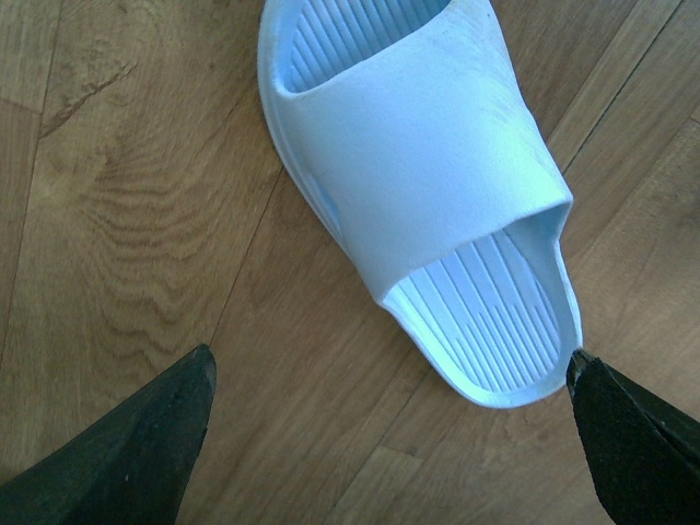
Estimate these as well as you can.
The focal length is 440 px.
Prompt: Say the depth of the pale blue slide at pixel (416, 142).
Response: I'd estimate 5.8 inches.

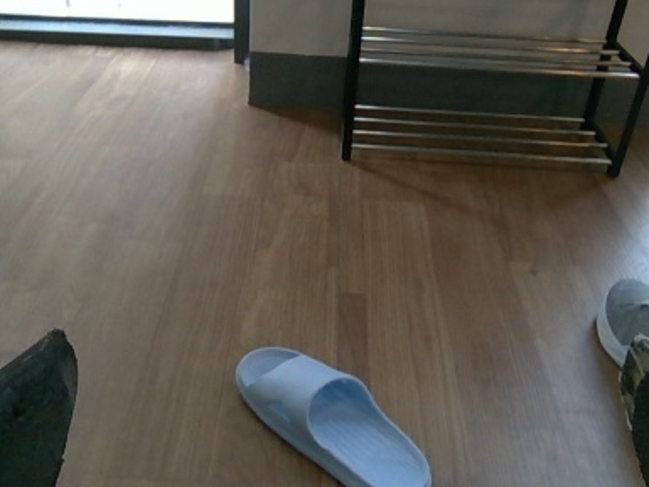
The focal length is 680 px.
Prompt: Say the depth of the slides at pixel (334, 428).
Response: I'd estimate 26.2 inches.

